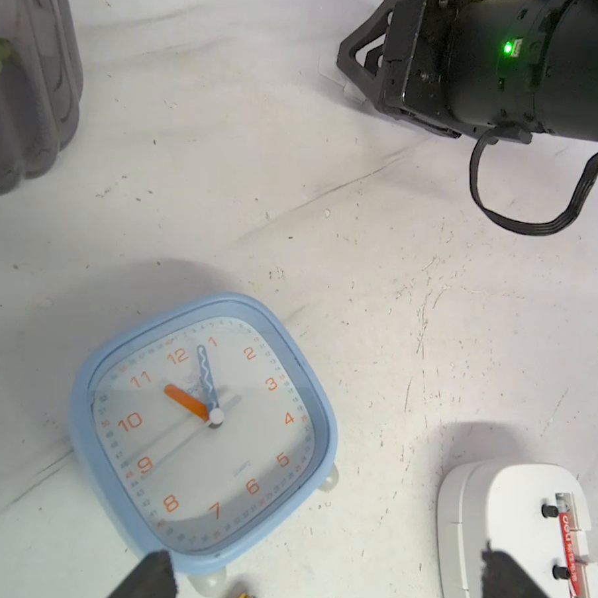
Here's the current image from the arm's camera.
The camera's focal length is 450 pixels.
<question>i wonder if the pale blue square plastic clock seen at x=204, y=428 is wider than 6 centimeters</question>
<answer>yes</answer>
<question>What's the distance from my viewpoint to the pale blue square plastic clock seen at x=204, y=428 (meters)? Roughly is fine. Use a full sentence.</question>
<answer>The distance between the lens and the pale blue square plastic clock seen at x=204, y=428 is 0.18 meters.</answer>
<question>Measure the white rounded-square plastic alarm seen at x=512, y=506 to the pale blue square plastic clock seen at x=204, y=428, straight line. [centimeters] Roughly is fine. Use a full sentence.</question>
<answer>The real-world distance between the white rounded-square plastic alarm seen at x=512, y=506 and the pale blue square plastic clock seen at x=204, y=428 is approximately 17 centimeters.</answer>
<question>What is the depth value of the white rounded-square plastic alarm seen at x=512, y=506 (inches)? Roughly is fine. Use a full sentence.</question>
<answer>Relative to the camera, the white rounded-square plastic alarm seen at x=512, y=506 sits at a depth of 10 inches.</answer>
